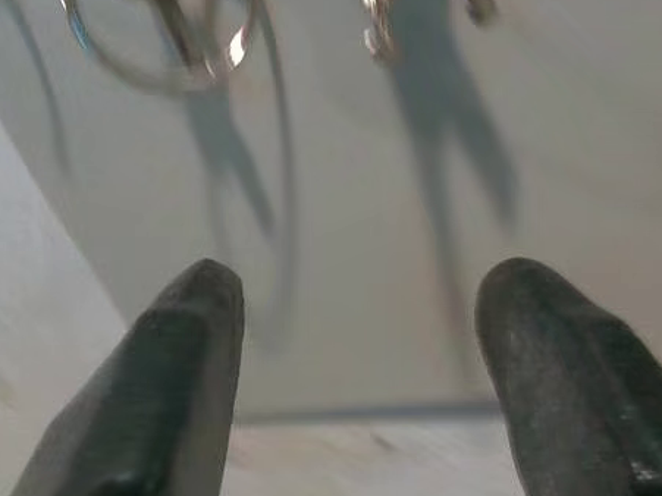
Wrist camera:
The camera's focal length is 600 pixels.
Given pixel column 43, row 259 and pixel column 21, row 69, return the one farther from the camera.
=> pixel column 43, row 259
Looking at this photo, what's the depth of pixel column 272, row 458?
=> roughly 22.7 cm
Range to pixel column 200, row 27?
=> roughly 14.3 cm
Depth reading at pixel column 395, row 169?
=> roughly 13.8 cm
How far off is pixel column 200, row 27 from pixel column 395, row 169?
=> roughly 5.9 cm
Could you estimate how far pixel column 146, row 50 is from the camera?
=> roughly 15.3 cm
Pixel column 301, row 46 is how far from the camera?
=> roughly 13.3 cm
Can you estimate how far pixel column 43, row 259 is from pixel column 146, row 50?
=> roughly 12.1 cm
